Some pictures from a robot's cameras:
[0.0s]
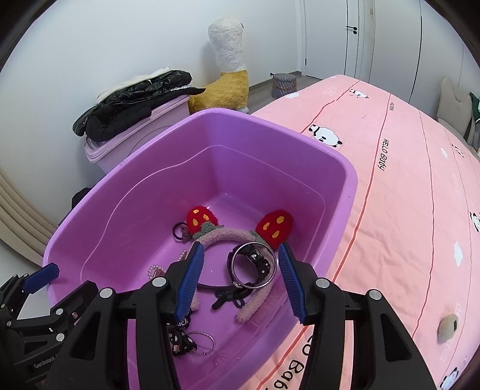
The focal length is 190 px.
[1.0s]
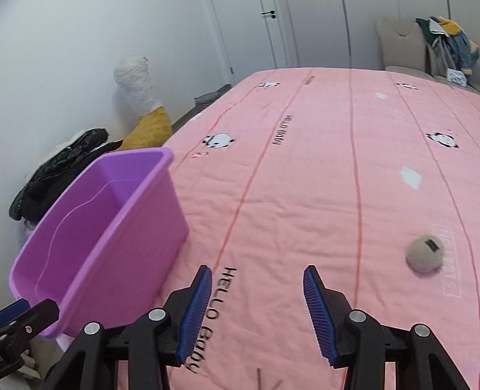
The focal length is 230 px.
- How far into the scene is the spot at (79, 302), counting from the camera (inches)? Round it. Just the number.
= 8
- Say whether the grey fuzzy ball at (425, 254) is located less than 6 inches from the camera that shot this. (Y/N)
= N.
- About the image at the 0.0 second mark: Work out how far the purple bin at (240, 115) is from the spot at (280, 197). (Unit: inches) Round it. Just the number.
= 6
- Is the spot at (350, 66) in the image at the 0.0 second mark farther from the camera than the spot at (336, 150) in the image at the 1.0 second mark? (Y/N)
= Y.
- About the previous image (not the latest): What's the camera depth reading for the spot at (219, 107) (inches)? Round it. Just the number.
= 50
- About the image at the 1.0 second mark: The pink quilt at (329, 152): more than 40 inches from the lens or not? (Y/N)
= N.
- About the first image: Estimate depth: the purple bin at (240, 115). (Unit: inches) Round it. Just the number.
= 10
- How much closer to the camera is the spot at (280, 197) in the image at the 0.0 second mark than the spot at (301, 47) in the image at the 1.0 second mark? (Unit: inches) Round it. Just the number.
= 60
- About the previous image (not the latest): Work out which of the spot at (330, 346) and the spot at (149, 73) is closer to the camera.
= spot at (330, 346)
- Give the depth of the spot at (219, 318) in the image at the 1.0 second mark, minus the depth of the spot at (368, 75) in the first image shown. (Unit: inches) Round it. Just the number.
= -38
